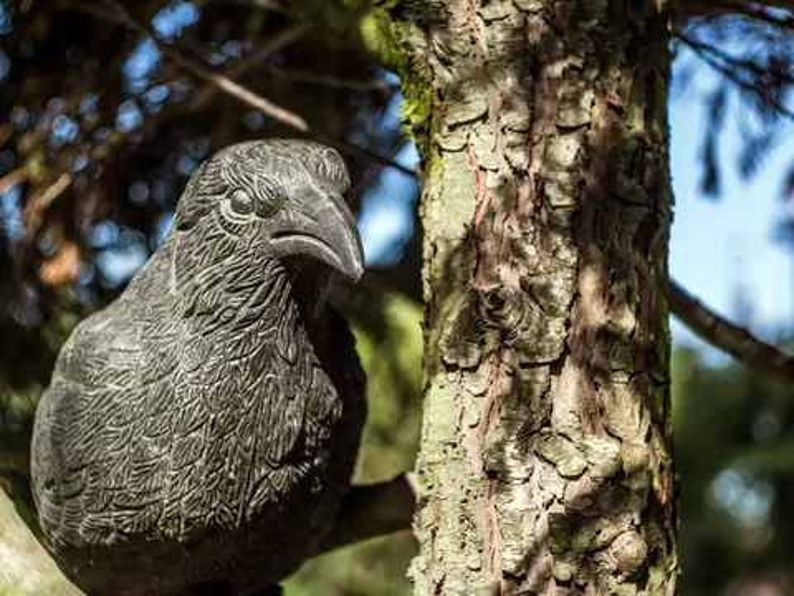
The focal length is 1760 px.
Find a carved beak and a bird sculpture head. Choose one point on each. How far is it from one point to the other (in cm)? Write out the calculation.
Carved beak: pixel (323, 234), depth ≈ 123.4 cm
Bird sculpture head: pixel (278, 201), depth ≈ 126.2 cm
Gap across the image ≈ 4.1 cm
Depth gap = 126.2 − 123.4 = 2.8 cm
Distance = √(gap across the image² + depth gap²) = √(4.1² + 2.8²) = 5.0 cm
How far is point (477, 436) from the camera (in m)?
1.305
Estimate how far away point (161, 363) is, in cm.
130.1
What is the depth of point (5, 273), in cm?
179.7
